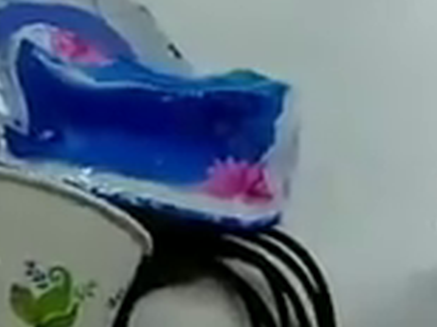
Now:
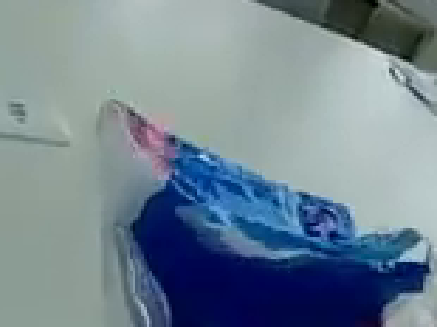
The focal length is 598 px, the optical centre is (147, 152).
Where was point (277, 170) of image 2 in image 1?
out of view
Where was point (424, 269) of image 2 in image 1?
moved
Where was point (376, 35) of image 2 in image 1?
out of view
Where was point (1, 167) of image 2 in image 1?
out of view
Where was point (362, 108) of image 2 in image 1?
out of view
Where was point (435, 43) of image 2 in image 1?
out of view
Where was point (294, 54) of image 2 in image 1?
out of view
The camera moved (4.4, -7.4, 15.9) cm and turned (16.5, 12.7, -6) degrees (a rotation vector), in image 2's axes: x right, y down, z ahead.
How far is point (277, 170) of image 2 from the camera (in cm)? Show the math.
Match in image 1: out of view, so can't triangulate
Estimated depth ≈ 58.0 cm
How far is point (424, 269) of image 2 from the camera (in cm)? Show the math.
Match in image 1: it moved, so can't triangulate
Estimated depth ≈ 20.2 cm
